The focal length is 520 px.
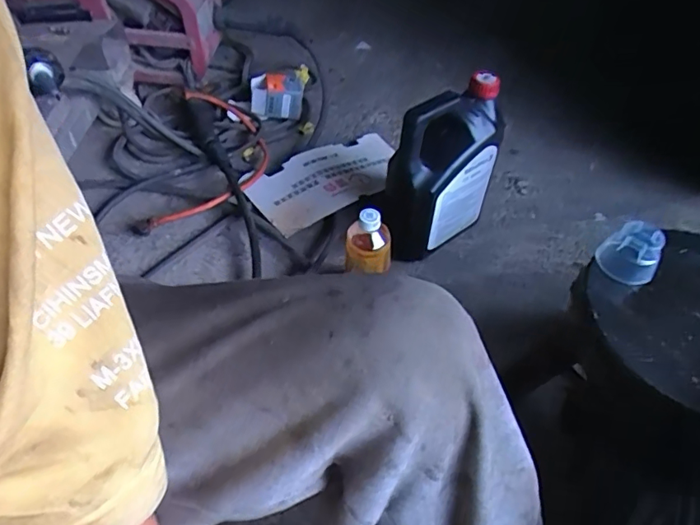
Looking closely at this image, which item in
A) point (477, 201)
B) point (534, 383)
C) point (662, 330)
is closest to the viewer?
point (662, 330)

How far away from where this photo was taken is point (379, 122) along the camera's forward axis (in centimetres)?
131.3

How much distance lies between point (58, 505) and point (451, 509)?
252 mm

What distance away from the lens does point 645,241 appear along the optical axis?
1.906ft

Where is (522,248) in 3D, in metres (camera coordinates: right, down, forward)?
(0.334, -0.026, 0.999)

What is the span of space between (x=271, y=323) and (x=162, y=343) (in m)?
0.073

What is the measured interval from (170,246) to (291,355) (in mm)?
763

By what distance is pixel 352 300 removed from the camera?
30.8 cm

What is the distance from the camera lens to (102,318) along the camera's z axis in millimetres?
265

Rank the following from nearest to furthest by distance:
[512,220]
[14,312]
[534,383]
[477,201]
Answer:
1. [14,312]
2. [534,383]
3. [477,201]
4. [512,220]

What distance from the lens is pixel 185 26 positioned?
1.097 metres

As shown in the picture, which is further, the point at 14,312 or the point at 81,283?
the point at 81,283

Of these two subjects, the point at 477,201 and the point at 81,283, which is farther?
the point at 477,201

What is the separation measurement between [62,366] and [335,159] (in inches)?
36.92

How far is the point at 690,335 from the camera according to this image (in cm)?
54.0

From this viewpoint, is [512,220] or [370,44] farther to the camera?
[370,44]

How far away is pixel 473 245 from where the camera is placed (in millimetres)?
1016

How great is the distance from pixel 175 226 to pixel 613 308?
76.2 cm

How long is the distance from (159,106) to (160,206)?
0.999 feet

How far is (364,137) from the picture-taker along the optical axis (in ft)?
4.046

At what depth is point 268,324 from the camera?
30.5cm

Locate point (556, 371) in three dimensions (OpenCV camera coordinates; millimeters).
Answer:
(276, 146, 692)

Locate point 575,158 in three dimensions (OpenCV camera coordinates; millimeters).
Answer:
(489, -226, 1122)
